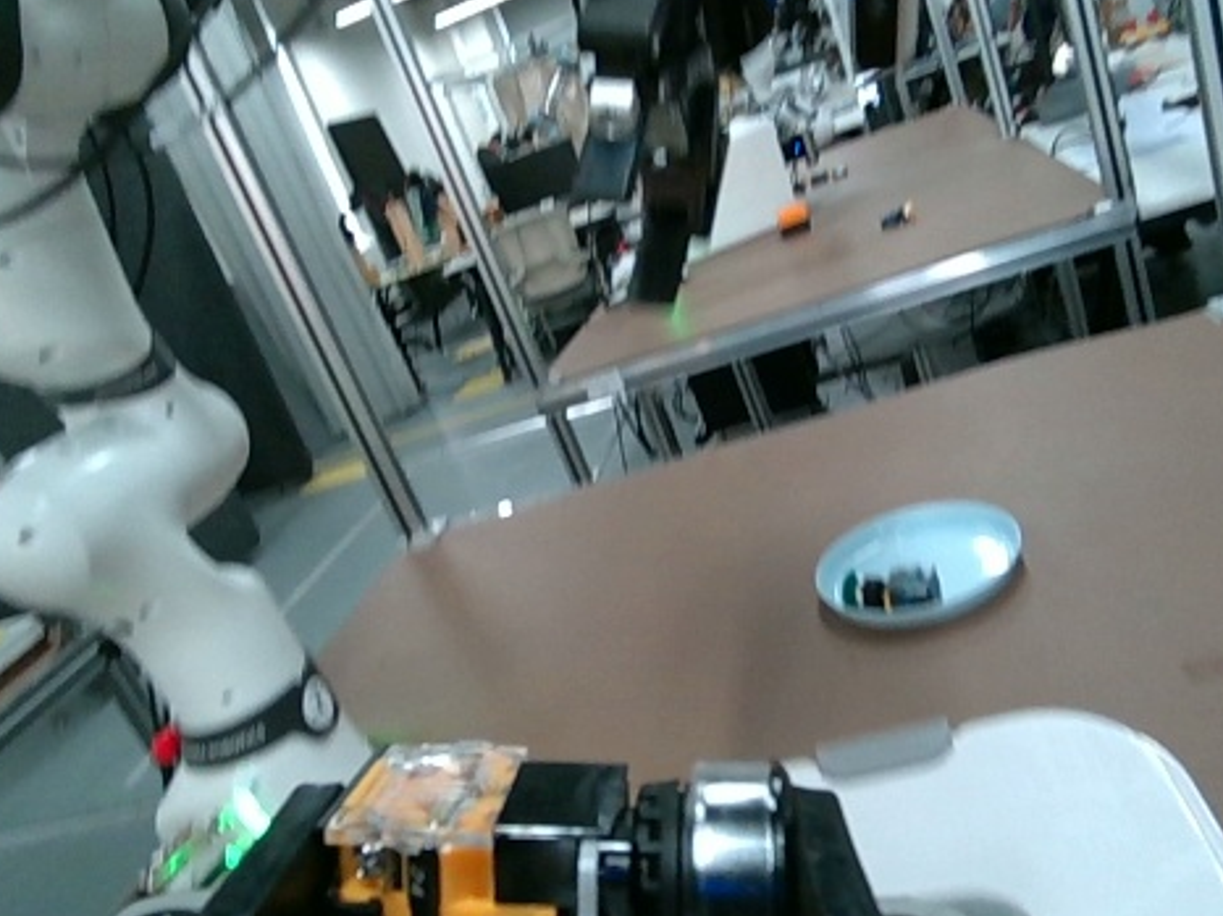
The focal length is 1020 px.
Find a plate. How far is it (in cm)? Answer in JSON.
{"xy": [875, 578], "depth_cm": 89.8}
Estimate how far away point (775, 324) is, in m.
1.950
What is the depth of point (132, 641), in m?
0.748
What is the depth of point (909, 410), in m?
1.295
